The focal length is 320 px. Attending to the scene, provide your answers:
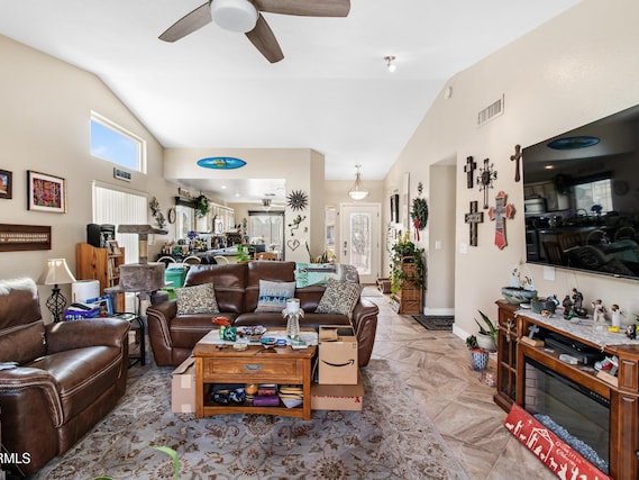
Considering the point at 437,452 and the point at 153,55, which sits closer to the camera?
the point at 437,452

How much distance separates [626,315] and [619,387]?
0.71 meters

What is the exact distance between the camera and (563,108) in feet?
8.53

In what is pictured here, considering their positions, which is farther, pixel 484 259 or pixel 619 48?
pixel 484 259

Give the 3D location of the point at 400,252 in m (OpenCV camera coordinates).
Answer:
(1.40, 0.21, 5.65)

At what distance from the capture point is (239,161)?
5.96m

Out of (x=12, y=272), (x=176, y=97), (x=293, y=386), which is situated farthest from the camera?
(x=176, y=97)

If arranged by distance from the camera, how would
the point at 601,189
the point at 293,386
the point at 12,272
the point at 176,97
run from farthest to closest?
the point at 176,97 > the point at 12,272 > the point at 293,386 > the point at 601,189

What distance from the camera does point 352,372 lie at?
7.95ft

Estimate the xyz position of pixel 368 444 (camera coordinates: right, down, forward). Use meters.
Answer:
(0.32, 1.32, 2.09)

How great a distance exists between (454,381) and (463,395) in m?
0.24

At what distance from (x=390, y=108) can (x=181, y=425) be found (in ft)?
15.3

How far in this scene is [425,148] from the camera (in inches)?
205

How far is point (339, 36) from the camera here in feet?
10.1

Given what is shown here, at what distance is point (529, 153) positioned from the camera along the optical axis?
2.60 meters

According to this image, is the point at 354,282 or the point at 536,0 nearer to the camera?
the point at 536,0

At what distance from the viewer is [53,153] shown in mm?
3431

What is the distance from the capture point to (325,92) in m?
4.44

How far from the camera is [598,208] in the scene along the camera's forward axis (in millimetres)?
2016

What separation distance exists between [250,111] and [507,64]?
3.33 metres

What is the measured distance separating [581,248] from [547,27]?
6.32 ft

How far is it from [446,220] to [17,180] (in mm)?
5307

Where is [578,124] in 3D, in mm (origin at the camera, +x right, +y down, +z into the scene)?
(1923, -860, 2453)
